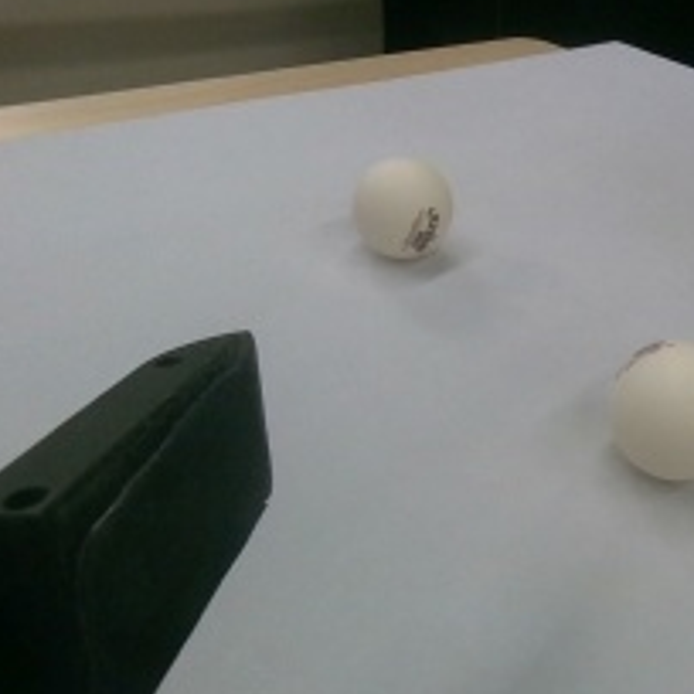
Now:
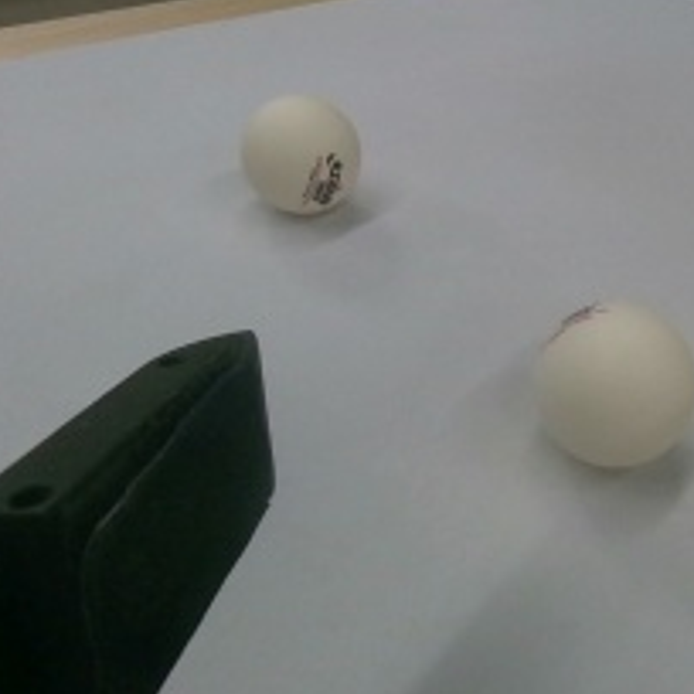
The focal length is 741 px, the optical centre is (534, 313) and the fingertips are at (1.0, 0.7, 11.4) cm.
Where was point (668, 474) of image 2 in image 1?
out of view
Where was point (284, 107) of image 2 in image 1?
[393, 166]
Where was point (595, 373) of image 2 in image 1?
[660, 397]
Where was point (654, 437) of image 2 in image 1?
out of view
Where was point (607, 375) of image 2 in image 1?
[670, 399]
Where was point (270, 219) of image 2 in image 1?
[371, 262]
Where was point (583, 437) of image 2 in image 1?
[647, 451]
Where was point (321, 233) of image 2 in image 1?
[416, 275]
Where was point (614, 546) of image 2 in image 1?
[671, 549]
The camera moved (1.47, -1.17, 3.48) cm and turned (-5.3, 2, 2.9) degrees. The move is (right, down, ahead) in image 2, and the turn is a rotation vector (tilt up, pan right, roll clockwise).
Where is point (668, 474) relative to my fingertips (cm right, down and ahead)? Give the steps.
In image 1: out of view, so can't triangulate
Estimated depth ~ 18.9 cm
Right of the camera = (x - centre x) * depth / focal length = (668 - 534) * 18.9 / 741 = 3.4 cm
Down from the camera = (y - centre y) * depth / focal length = (474 - 313) * 18.9 / 741 = 4.1 cm
Offset = (right, down, depth) - fingertips = (3.4, 4.1, 18.9) - (1.0, 0.7, 11.4) = (2.4, 3.4, 7.5) cm
Between the fingers? no
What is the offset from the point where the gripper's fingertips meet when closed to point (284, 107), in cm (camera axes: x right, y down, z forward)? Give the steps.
In image 1: (393, 166)
Lens distortion: small
Without the rotation = (393, 166) rotated by (5.3, -2, -2.9) degrees = (353, 100)
Parallax in x = 353 - 284 = 69 px
Pixels from centre = 353 - 534 = -181 px
Depth = (focal length * move right - pixels from centre * move ahead) / parallax = (741 * 1.47 - (-181) * 3.48) / 69 = (1089.27 - (-629.88)) / 69 = 1719.15 / 69 = 24.9 cm
Right of the camera = (x - centre x) * depth / focal length = (284 - 534) * 24.9 / 741 = -8.4 cm
Down from the camera = (y - centre y) * depth / focal length = (107 - 313) * 24.9 / 741 = -6.9 cm
Offset = (right, down, depth) - fingertips = (-8.4, -6.9, 24.9) - (1.0, 0.7, 11.4) = (-9.4, -7.6, 13.5) cm
Between the fingers? no
